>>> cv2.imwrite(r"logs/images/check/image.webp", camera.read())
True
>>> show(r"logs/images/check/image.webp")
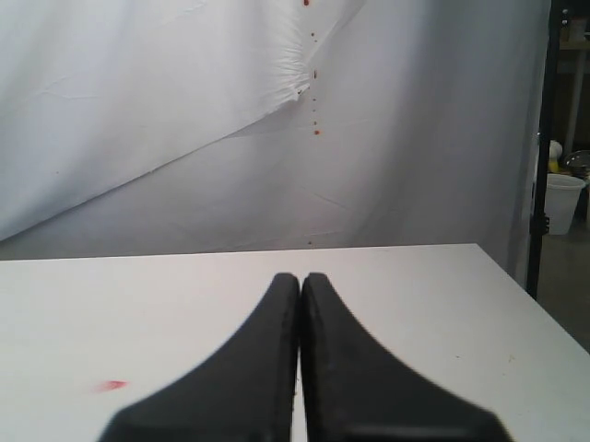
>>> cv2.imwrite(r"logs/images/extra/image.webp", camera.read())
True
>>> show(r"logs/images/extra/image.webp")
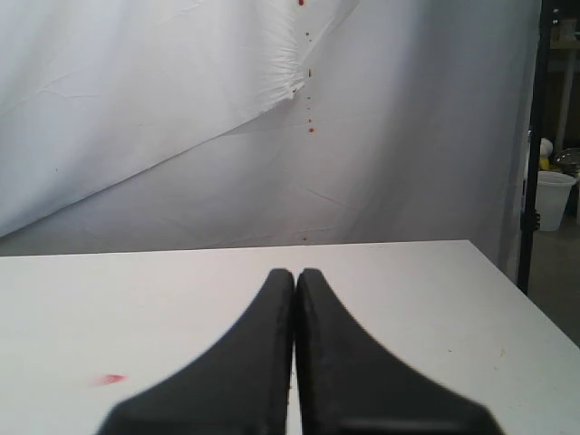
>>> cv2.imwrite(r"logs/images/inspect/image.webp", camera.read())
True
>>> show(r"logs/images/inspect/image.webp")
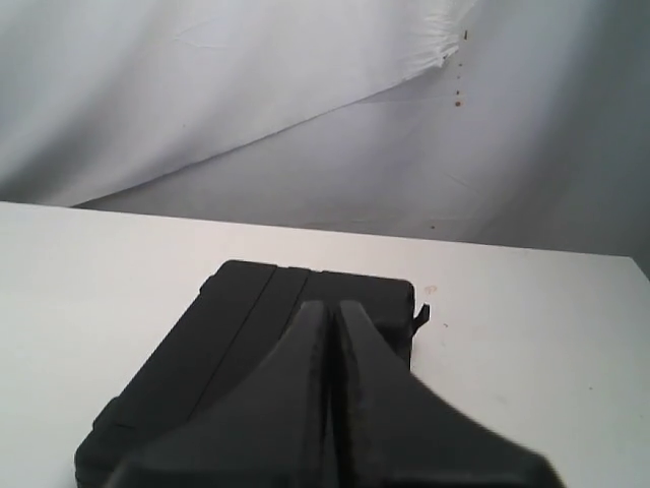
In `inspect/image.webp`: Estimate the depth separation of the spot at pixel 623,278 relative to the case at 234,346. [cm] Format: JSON {"value_cm": 21.0}
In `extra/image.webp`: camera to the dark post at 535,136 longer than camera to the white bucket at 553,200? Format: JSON {"value": false}
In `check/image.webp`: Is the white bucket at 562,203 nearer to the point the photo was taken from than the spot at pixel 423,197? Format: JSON {"value": false}
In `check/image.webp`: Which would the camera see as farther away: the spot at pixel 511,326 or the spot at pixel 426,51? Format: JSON {"value": "spot at pixel 426,51"}
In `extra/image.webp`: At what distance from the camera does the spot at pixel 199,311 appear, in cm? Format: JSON {"value_cm": 54.2}
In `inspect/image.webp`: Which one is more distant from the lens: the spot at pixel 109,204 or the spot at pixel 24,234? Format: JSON {"value": "spot at pixel 109,204"}
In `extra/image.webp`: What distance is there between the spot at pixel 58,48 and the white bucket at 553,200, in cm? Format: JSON {"value_cm": 244.8}
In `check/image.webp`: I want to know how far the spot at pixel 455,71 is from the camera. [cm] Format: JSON {"value_cm": 91.8}
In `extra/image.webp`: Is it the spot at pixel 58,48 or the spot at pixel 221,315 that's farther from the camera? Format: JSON {"value": "spot at pixel 58,48"}
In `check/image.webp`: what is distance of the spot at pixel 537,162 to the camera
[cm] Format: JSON {"value_cm": 94.4}
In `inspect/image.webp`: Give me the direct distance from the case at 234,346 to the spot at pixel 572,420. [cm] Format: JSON {"value_cm": 30.1}
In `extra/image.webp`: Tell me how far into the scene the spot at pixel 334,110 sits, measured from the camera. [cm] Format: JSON {"value_cm": 93.3}
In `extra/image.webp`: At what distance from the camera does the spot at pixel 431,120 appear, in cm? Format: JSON {"value_cm": 95.0}
